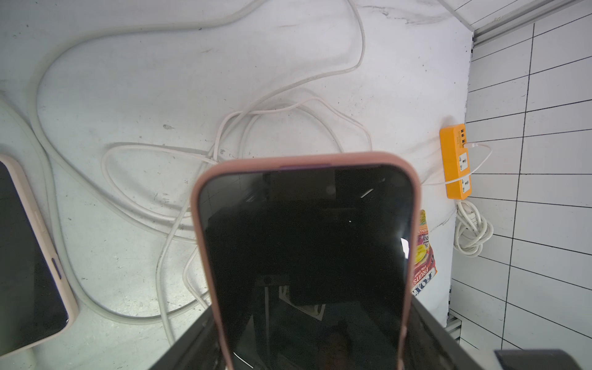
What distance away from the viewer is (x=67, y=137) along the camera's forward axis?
0.605 feet

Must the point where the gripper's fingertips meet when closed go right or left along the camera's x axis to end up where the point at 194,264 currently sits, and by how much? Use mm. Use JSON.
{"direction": "left", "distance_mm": 128}

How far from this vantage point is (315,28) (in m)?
0.299

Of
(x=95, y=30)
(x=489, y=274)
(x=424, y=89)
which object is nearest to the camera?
(x=95, y=30)

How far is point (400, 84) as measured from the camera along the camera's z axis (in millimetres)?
400

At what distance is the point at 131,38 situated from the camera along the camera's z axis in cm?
20.1

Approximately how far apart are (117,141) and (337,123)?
0.898 feet

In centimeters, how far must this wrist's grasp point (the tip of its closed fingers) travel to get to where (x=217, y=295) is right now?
4.2

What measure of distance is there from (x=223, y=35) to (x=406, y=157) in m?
0.373

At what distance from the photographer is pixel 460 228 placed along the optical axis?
1.791 feet

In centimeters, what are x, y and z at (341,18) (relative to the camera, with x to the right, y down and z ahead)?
(5.9, -24.1, 32.0)

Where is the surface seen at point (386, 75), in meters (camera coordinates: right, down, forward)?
(0.152, -0.187, 0.379)

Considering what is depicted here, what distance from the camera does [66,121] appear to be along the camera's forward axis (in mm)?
184

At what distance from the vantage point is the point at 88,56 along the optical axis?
0.614ft

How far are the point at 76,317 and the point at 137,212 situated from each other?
102 mm

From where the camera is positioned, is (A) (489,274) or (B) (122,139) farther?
(A) (489,274)

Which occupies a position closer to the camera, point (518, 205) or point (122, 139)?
point (122, 139)

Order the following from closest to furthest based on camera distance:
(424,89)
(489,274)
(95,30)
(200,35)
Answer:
(95,30) < (200,35) < (424,89) < (489,274)

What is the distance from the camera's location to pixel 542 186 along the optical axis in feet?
1.470

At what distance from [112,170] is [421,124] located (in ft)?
1.693

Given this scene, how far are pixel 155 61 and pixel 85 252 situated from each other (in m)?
0.187

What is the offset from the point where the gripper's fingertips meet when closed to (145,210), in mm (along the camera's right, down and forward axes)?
(-154, -27, 106)

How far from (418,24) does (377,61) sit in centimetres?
15.0

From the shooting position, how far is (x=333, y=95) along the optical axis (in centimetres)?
32.2

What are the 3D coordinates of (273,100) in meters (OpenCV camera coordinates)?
(-0.038, -0.104, 0.276)

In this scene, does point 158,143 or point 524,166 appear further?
point 524,166

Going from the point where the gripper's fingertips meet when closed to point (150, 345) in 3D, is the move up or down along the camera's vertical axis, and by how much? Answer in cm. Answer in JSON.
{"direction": "down", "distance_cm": 11.5}
